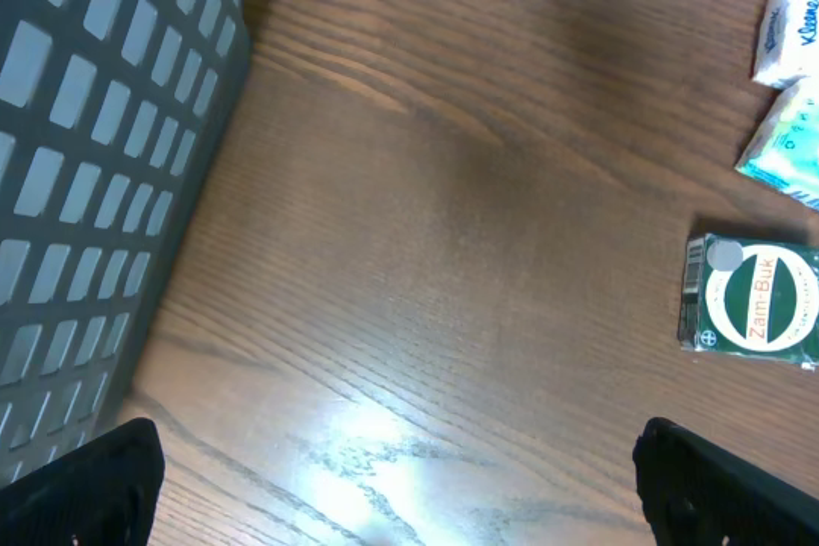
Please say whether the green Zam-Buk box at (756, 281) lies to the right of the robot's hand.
Yes.
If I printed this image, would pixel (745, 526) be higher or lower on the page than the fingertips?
Lower.
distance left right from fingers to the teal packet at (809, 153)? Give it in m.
Right 0.216 m.
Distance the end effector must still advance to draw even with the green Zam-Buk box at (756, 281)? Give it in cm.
15.8 cm.
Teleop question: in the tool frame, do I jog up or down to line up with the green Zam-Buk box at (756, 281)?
Down.
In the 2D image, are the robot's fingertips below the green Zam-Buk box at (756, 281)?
Yes.
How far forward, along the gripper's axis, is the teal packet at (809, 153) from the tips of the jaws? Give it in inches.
7.2 in.
